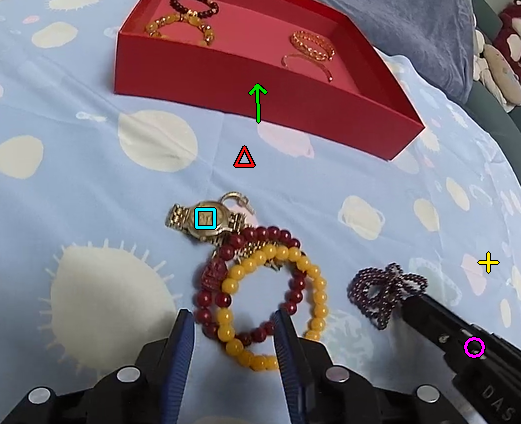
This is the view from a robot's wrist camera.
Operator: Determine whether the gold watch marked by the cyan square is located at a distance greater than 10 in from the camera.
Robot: No
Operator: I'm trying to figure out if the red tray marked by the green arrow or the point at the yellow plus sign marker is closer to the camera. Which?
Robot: The red tray marked by the green arrow
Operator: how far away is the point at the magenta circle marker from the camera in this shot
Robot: 4.5 in
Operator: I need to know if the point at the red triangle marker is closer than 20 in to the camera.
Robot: Yes
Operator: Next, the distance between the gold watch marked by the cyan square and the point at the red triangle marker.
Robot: 2.4 in
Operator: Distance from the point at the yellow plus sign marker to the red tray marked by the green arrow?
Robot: 12.0 in
